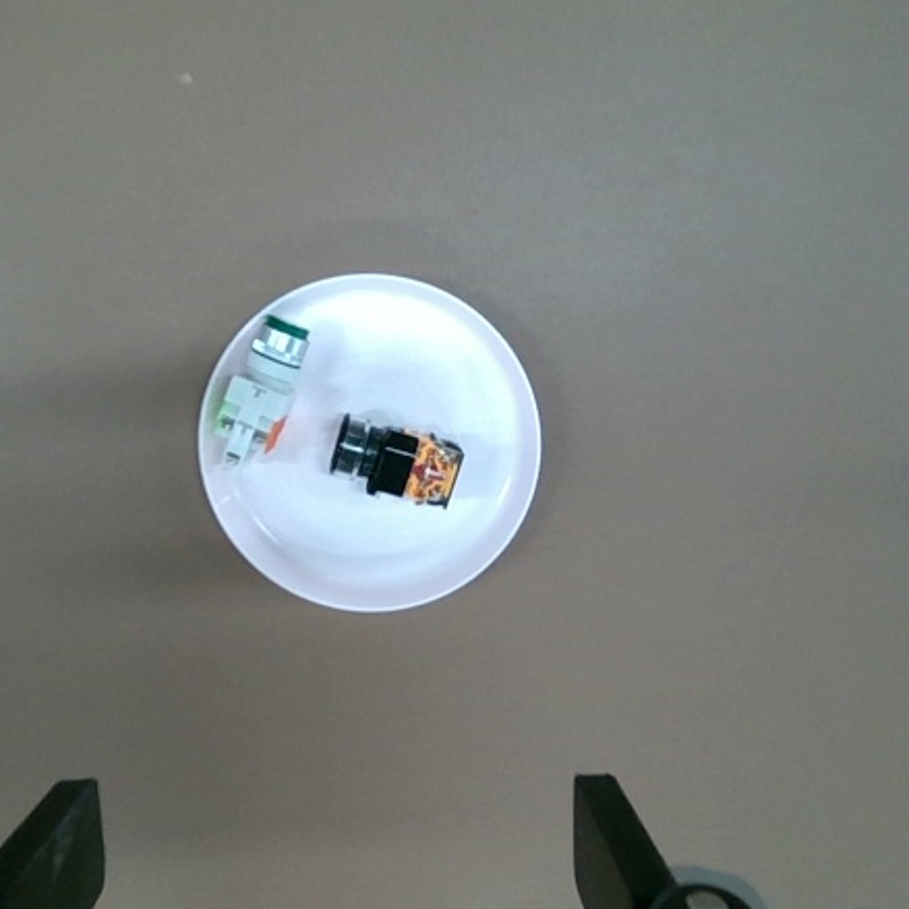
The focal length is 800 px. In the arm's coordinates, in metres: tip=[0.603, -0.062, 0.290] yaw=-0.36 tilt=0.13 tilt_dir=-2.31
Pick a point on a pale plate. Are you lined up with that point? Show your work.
Pale plate: at (400, 353)
Going straight down, the gripper lands at: (387, 494)
Gap right in the picture: about 0.007 m
Gap up in the picture: about 0.073 m
Picture right, in the arm's axes = (cos(yaw), sin(yaw)) = (cos(-0.36), sin(-0.36)) = (0.936, -0.352)
Picture up, in the arm's axes = (-sin(yaw), cos(yaw)) = (0.352, 0.936)
Move = gap right * picture right + gap up * picture up = 0.007 * (0.936, -0.352) + 0.073 * (0.352, 0.936) = (0.032, 0.066) m
Goal = tip + move = (0.603, -0.062) + (0.032, 0.066) = (0.635, 0.004) m
Length of the move = sqrt(0.032^2 + 0.066^2) = 0.073 m
Lined up (within 0.02 m)? 0.073 >= 0.02, so no
